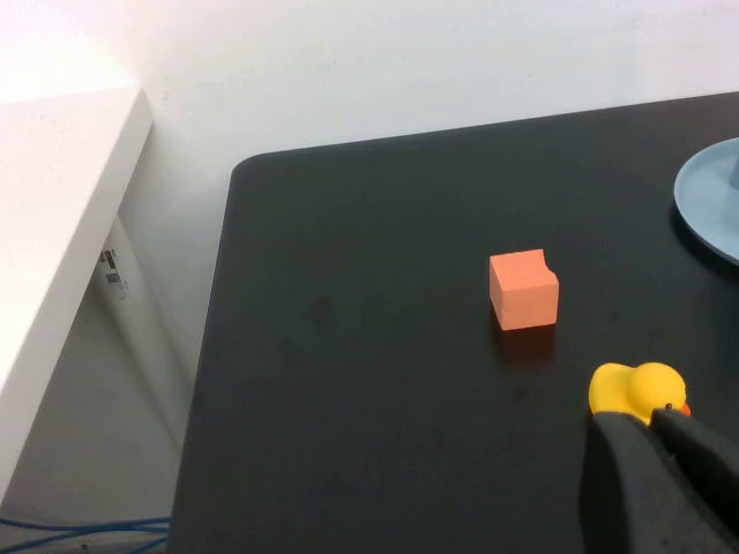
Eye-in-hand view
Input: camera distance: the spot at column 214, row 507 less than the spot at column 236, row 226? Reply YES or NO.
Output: YES
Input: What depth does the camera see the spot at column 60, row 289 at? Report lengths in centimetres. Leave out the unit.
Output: 48.5
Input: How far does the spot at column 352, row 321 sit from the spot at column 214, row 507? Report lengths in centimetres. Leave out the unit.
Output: 16.9
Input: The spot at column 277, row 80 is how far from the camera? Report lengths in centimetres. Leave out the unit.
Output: 70.5
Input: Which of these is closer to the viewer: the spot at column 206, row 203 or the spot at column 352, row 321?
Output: spot at column 352, row 321
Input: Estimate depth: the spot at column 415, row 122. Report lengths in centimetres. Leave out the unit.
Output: 74.1
